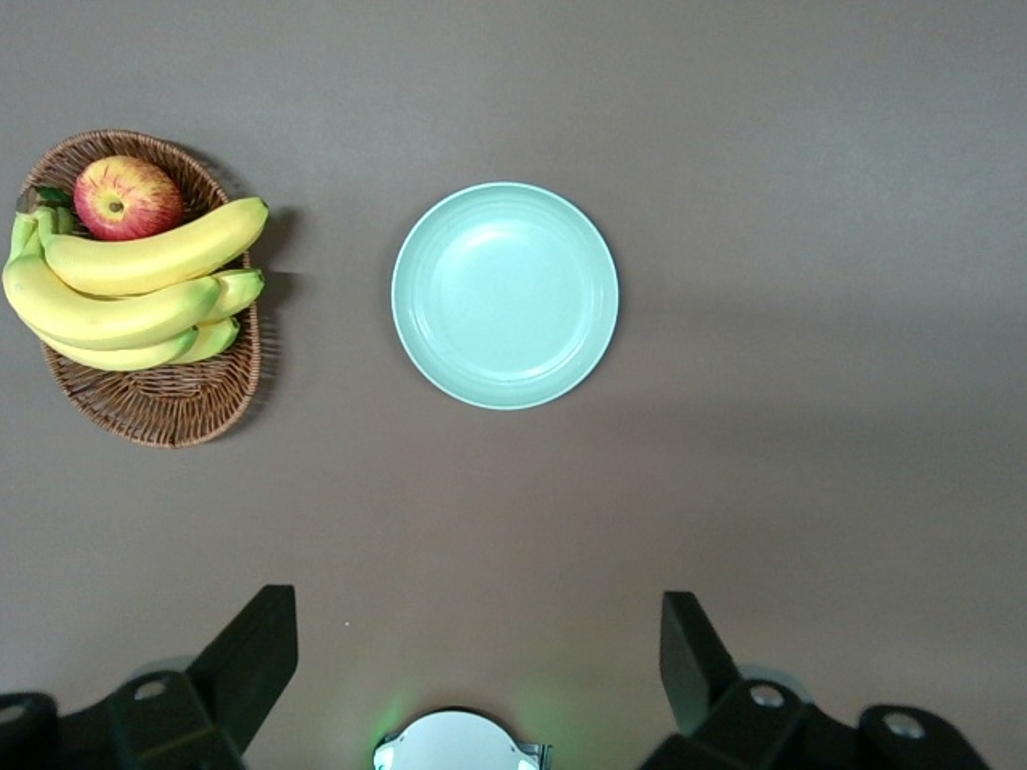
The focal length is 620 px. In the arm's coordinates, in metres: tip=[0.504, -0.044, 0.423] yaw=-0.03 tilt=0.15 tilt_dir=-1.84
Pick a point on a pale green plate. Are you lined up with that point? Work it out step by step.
Pale green plate: at (506, 294)
Spot straight below the gripper: (523, 351)
Error right in the image: about -0.015 m
Error up in the image: about 0.053 m
Image right, in the arm's axes = (cos(yaw), sin(yaw)) = (cos(-0.03), sin(-0.03)) = (1.000, -0.030)
Image up, in the arm's axes = (-sin(yaw), cos(yaw)) = (0.030, 1.000)
Move = error right * image right + error up * image up = -0.015 * (1.000, -0.030) + 0.053 * (0.030, 1.000) = (-0.013, 0.053) m
Target = tip + move = (0.504, -0.044) + (-0.013, 0.053) = (0.491, 0.009) m
Distance to move = sqrt((-0.013)^2 + 0.053^2) = 0.055 m
Lined up (within 0.02 m)? 0.055 >= 0.02, so no
